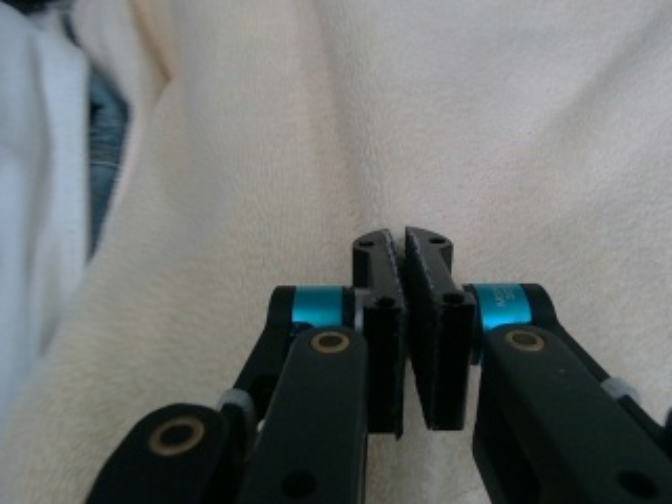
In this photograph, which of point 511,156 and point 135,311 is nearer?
point 135,311

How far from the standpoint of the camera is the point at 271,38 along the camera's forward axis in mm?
190

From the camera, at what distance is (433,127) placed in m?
0.18

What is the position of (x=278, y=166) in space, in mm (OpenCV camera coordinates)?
(-21, -32, 171)

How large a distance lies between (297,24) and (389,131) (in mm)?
64

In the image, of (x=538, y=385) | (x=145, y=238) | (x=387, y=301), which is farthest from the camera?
(x=145, y=238)

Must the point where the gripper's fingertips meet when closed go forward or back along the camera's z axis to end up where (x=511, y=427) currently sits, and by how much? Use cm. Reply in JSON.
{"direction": "back", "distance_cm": 5.0}

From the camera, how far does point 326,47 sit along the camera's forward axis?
185 millimetres

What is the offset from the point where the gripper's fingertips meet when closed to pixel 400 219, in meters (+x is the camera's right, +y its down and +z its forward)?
(0.010, -0.020, 0.048)

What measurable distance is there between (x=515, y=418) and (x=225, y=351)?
101mm

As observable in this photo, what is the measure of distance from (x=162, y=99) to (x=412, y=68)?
0.12 metres

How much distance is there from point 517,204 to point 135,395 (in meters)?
0.15

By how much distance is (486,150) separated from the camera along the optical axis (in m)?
0.18

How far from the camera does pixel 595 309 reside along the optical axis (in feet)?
0.51

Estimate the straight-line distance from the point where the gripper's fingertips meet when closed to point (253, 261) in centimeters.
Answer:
6.1

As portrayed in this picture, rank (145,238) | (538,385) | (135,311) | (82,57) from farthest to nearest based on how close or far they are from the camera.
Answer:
(82,57), (145,238), (135,311), (538,385)

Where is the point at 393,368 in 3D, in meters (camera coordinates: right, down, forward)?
(0.011, 0.021, 0.083)

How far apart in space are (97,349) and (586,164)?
18.6 cm

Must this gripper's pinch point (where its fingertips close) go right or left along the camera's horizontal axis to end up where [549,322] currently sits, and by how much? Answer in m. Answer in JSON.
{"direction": "right", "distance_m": 0.026}

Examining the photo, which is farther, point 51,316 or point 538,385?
point 51,316

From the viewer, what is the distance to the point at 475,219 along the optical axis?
170 mm

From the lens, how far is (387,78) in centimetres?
17.9

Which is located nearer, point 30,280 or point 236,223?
point 236,223

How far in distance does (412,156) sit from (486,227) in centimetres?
3.8

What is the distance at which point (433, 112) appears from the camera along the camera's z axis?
0.588ft

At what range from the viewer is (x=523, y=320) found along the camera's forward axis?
8.1 cm

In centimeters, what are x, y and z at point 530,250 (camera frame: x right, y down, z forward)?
(7.2, 0.0, 16.6)
